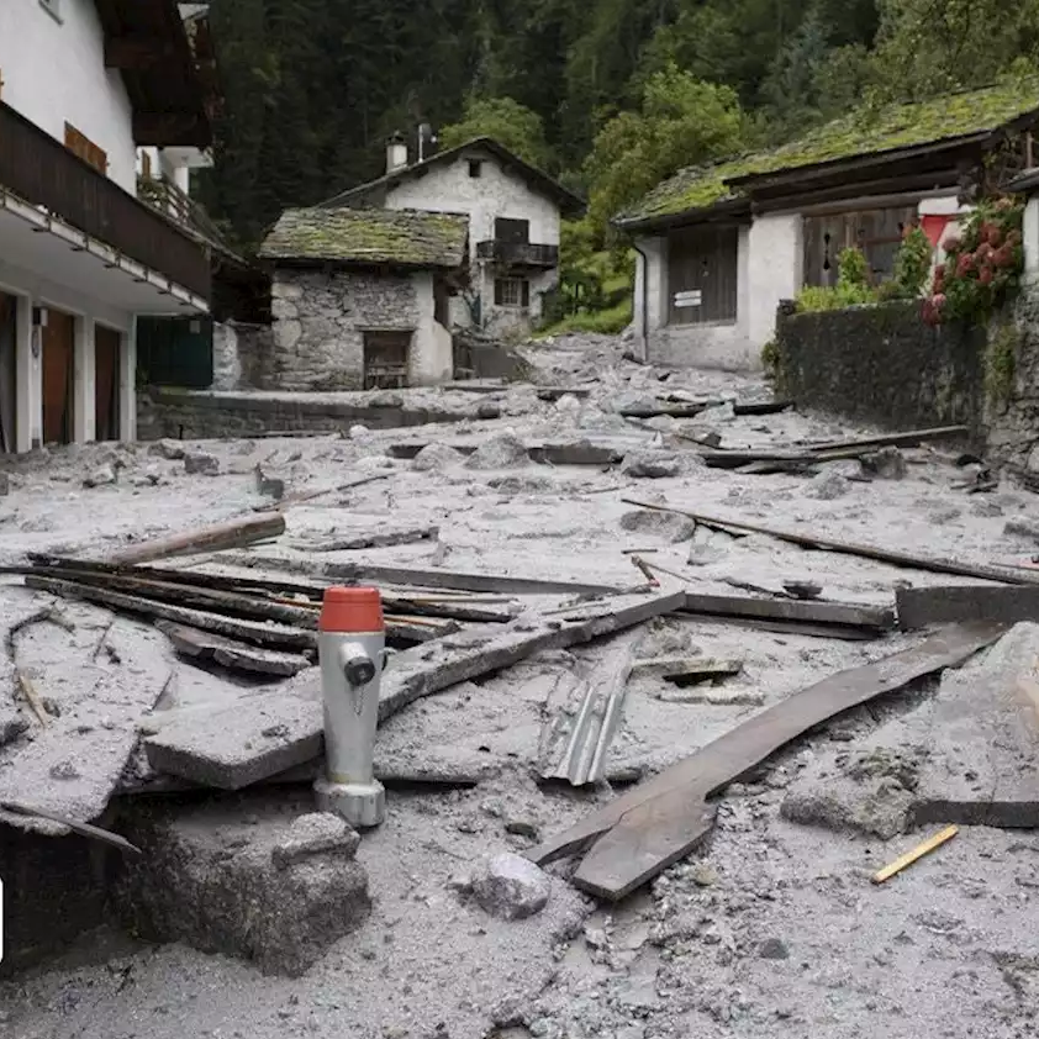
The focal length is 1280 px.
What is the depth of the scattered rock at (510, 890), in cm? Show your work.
Edges: (470, 886), (550, 885)
Real size ≈ 24.0 cm
Apparent size = √((550 - 470)² + (886 - 885)²) = 80 px
Depth = focal length × real size / apparent size = 1280 × 24.0 / 80 = 384.0 cm
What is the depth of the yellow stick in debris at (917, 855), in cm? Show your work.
Edges: (871, 882), (959, 827)
Real size ≈ 32.0 cm
Apparent size = √((959 - 871)² + (882 - 827)²) = 104 px
Depth = focal length × real size / apparent size = 1280 × 32.0 / 104 = 393.8 cm
